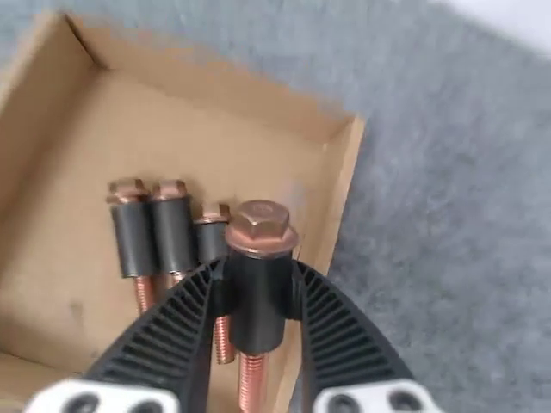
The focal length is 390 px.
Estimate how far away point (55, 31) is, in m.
0.181
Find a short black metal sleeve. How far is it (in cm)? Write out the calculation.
Position in the image: (133, 223)
Opposite edges: (129, 203), (141, 275)
Size in the image = √((141 − 129)² + (275 − 203)²) = 73 px
Real size ≈ 3.4 cm
Distance from the camera = focal length × real size ÷ size in the image = 390 × 3.4 ÷ 73 = 18.2 cm
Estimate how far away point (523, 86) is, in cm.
26.0
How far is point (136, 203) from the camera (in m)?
0.184
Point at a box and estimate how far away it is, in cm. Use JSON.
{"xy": [104, 103], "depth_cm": 21.4}
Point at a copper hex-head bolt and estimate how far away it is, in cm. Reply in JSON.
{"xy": [126, 189], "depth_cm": 18.4}
